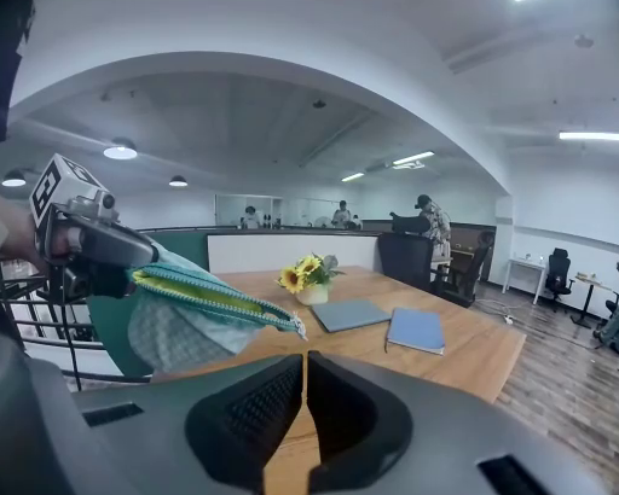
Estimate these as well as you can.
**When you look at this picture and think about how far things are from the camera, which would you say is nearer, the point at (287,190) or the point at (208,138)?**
point at (208,138)

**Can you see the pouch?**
yes

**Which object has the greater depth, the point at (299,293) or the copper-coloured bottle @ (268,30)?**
not in the image

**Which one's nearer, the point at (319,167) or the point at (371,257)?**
point at (371,257)

